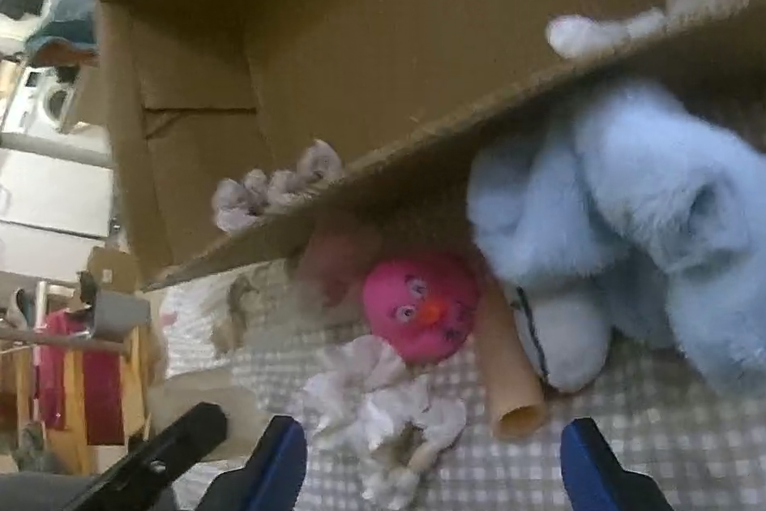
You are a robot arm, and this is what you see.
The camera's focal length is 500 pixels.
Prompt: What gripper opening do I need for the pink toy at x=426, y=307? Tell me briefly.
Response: 4.1 centimetres

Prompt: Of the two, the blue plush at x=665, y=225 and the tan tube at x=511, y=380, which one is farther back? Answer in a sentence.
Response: I think the tan tube.

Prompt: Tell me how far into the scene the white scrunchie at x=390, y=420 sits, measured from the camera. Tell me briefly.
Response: Roughly 16.2 centimetres.

